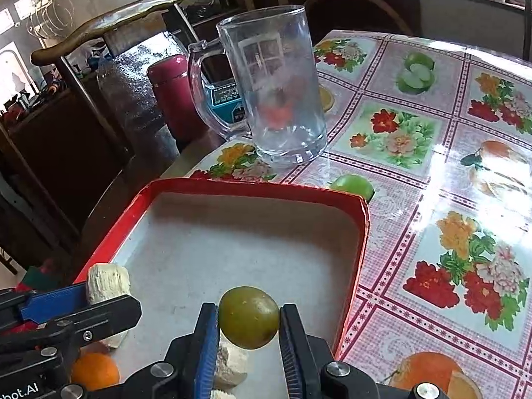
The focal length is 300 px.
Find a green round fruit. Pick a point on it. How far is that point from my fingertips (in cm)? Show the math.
Where the fingertips would meet: pixel (248, 317), depth ≈ 12.9 cm
Green round fruit: pixel (248, 313), depth ≈ 11.7 cm
Forward = object depth - fingertip depth = 11.7 - 12.9 = -1.2 cm
Right of the fingertips ≈ 0.0 cm
Down from the fingertips ≈ -0.5 cm
Distance = √(forward² + right² + down²) = √((-1.2)² + 0.0² + (-0.5)²) = 1.3 cm
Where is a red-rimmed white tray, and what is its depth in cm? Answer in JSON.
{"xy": [188, 240], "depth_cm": 25.9}
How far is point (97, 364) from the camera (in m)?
0.170
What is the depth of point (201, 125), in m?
0.447
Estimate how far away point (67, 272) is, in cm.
33.1
